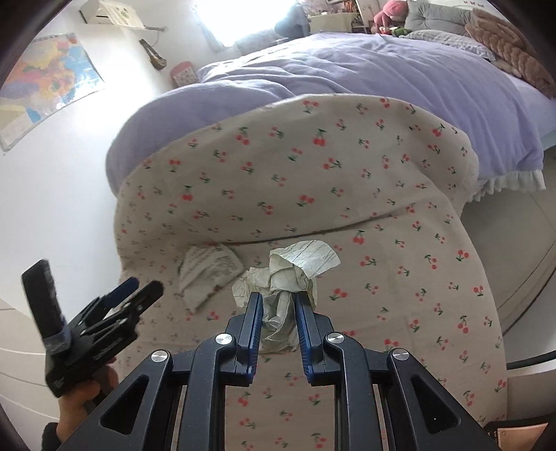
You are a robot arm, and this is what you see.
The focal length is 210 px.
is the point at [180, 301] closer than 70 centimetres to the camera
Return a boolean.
true
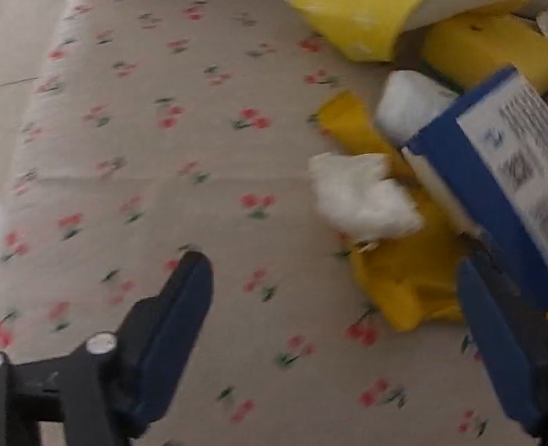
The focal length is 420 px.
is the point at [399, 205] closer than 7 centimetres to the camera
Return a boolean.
false
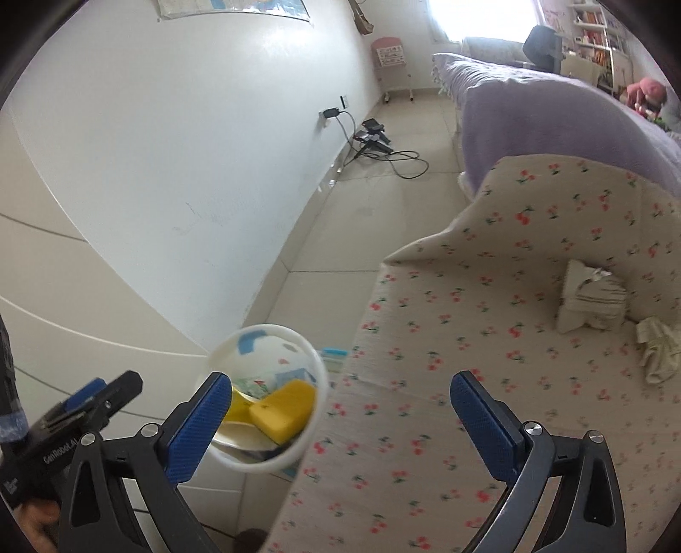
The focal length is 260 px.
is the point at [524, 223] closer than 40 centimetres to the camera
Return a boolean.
true
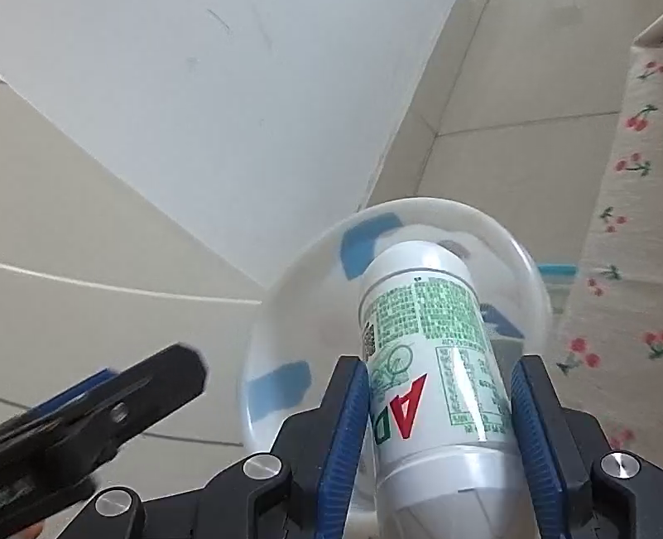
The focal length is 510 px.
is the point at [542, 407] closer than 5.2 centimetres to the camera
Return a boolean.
false
